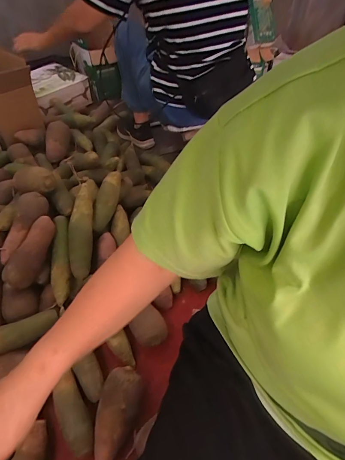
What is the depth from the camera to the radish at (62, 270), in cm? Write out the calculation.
Edges: (61, 215), (60, 314)
Physical span across the line of sight ≈ 23.9 cm
Span in the image = √((61 − 60)² + (314 − 215)²) = 99 px
Focal length ≈ 300 px
Depth = focal length × physical span ÷ span in the image = 300 × 23.9 ÷ 99 = 72.4 cm
